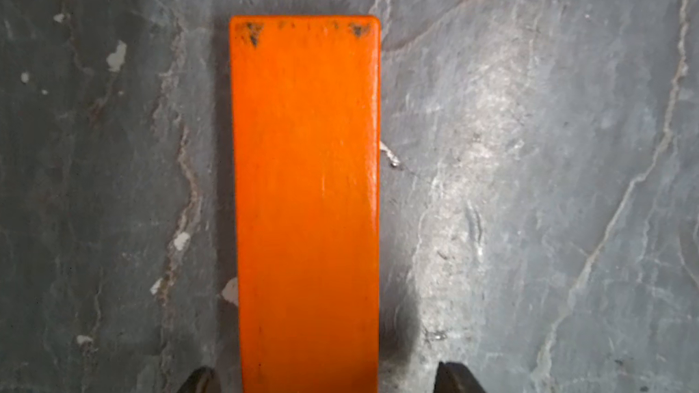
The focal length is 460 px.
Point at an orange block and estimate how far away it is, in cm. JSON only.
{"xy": [304, 64], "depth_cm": 8.5}
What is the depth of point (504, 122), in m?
0.10
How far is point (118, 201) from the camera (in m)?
0.10
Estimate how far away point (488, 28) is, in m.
0.10
